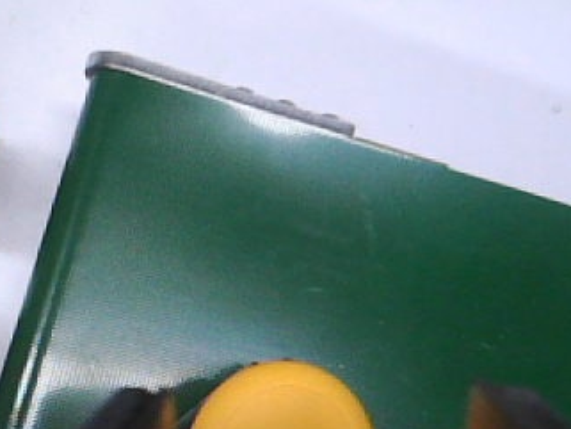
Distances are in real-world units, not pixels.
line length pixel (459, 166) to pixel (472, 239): 3 inches.
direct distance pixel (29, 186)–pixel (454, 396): 6 inches.
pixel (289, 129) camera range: 10 inches.
